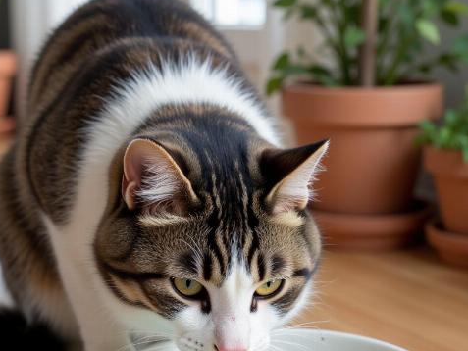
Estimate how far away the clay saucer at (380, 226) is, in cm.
227.3
